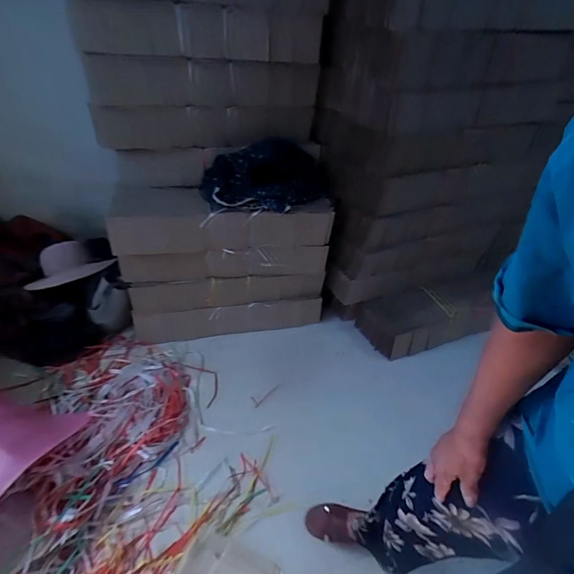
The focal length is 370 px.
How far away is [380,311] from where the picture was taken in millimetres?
1522

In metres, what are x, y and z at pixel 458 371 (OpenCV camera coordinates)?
(0.666, 0.328, 1.441)

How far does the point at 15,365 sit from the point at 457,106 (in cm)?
168.1

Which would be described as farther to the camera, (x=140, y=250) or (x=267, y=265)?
(x=267, y=265)

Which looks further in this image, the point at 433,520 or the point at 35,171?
the point at 35,171

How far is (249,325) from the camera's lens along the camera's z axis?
4.970 feet

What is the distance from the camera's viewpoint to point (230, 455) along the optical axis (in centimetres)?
109.9

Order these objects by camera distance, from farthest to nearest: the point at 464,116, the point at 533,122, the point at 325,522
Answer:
1. the point at 533,122
2. the point at 464,116
3. the point at 325,522

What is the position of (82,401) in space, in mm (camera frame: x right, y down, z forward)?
(-653, 365, 1186)

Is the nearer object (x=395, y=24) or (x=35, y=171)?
(x=395, y=24)

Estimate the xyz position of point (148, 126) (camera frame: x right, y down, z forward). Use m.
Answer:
(-0.442, -0.512, 1.180)

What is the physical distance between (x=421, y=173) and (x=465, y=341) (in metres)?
0.681

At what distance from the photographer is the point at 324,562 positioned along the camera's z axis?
0.907 meters

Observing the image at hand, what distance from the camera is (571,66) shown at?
1.297 m

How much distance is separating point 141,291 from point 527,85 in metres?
1.508

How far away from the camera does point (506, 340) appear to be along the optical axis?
0.400 m

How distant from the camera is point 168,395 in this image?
4.012 feet

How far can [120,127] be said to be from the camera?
1195 millimetres

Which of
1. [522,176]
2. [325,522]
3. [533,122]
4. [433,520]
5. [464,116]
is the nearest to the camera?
[433,520]

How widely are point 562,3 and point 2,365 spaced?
2131 millimetres

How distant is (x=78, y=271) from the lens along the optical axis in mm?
1287

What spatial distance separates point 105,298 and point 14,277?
43.1 centimetres

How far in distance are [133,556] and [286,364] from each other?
761mm
